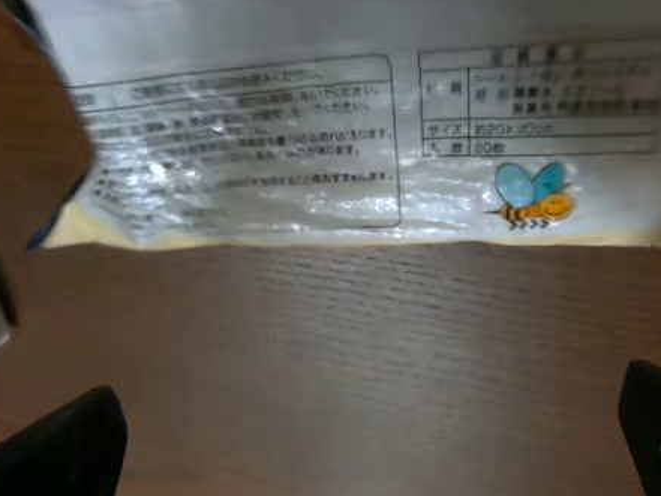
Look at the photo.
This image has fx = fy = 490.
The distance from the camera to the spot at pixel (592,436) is 17cm.
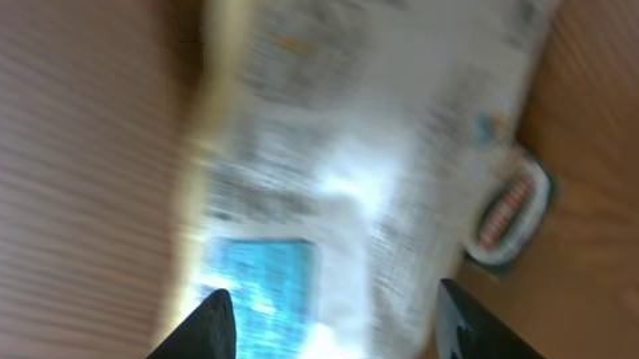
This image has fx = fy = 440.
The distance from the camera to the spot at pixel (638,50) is 27cm.
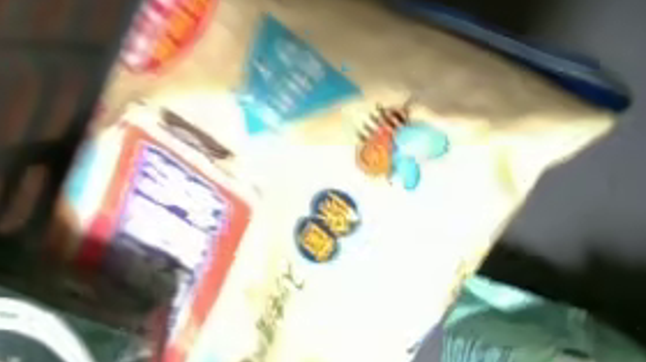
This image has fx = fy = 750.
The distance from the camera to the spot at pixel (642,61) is 21cm.
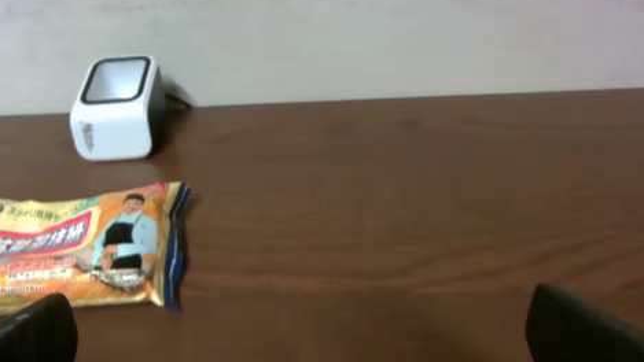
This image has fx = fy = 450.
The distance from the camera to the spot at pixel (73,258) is 30cm.
